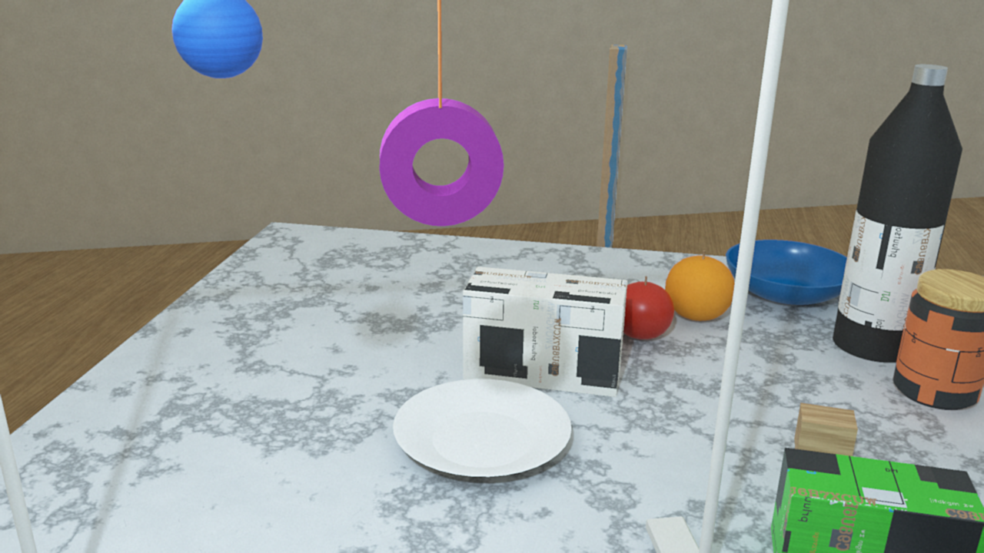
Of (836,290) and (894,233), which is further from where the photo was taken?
(836,290)

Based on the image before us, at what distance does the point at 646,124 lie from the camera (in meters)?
3.977

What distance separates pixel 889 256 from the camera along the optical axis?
2.991 feet

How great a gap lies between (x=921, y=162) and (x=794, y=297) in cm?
23.7

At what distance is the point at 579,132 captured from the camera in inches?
154.48

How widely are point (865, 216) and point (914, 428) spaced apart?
22.6 cm

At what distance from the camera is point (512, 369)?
0.889m

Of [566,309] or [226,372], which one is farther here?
[226,372]

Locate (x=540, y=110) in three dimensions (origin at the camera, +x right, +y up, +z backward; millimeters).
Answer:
(214, 727, -3847)

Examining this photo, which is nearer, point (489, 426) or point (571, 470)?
point (571, 470)

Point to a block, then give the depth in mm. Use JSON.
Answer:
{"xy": [826, 429], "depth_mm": 768}

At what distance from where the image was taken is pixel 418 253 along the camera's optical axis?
1.234m

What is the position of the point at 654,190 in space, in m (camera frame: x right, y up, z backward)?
(0.763, 0.402, -4.115)

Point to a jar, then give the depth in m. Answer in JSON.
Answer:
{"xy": [943, 341], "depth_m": 0.837}

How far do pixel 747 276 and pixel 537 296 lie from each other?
353 millimetres

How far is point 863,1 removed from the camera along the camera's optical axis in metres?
3.969

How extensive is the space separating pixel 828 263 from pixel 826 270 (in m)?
0.010

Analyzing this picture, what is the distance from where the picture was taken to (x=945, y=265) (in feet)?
11.938

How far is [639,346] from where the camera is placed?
3.223ft
